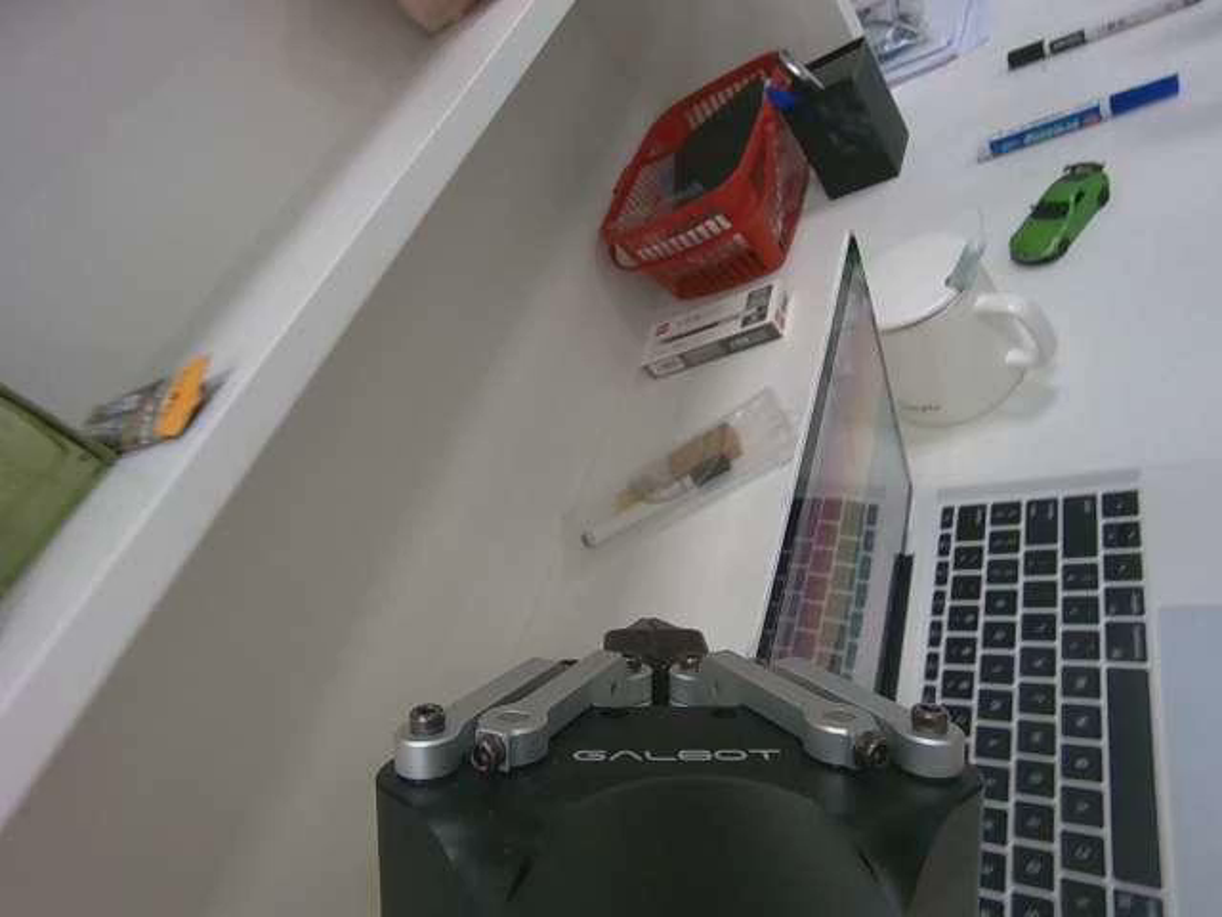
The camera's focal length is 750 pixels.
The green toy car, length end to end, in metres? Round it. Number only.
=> 0.08
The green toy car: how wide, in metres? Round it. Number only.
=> 0.04
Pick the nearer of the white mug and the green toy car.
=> white mug
